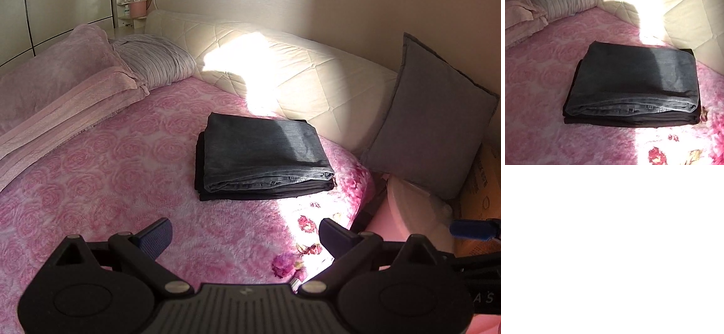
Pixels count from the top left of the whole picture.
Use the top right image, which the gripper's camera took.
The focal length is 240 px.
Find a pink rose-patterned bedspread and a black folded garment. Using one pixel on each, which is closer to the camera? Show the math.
Pink rose-patterned bedspread: at (513, 96), depth ≈ 73.3 cm
Black folded garment: at (629, 120), depth ≈ 58.7 cm
Comparison: 58.7 < 73.3
Closer to the camera: black folded garment
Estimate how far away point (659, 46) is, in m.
0.816
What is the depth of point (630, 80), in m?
0.629
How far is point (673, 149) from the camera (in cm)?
53.7
